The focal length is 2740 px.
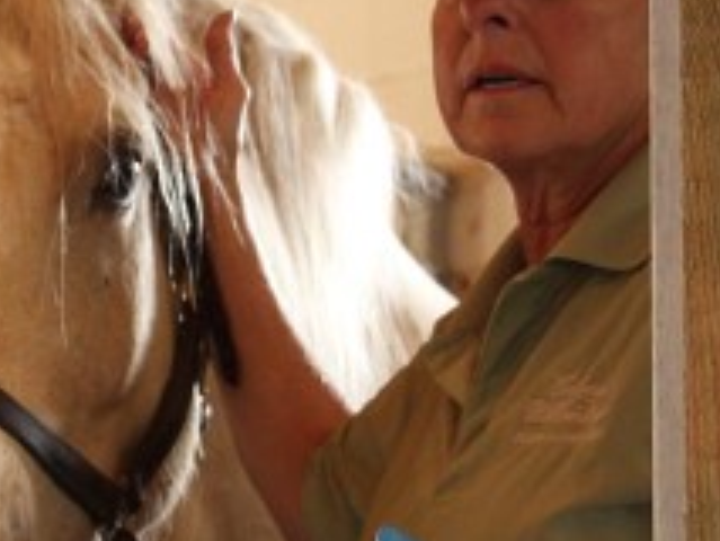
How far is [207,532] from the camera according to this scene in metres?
2.27

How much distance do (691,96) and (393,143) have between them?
1.59m

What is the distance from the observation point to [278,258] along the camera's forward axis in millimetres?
2270

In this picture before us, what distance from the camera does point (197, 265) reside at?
7.07 ft

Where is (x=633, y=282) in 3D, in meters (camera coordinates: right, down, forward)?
(0.17, 0.01, 1.78)

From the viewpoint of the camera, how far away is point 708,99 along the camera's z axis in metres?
1.13

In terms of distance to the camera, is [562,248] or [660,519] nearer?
[660,519]

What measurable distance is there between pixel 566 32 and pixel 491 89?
0.07m

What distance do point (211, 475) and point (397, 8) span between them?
266cm

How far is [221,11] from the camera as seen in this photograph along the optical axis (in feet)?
7.35

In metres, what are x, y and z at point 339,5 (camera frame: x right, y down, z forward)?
(-0.04, -0.49, 5.04)

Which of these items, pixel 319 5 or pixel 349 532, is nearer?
pixel 349 532

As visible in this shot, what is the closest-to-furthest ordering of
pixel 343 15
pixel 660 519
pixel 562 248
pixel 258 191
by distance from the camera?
pixel 660 519, pixel 562 248, pixel 258 191, pixel 343 15

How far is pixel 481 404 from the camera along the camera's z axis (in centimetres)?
186

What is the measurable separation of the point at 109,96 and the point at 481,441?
41 centimetres

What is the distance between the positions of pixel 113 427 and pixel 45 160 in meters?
0.21

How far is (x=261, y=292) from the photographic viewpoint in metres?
2.18

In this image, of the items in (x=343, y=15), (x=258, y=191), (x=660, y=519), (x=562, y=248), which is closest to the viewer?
(x=660, y=519)

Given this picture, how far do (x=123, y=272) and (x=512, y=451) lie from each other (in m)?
0.41

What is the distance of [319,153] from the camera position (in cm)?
237

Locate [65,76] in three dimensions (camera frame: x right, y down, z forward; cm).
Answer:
(-21, -14, 199)

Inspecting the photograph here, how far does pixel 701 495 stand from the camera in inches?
43.6
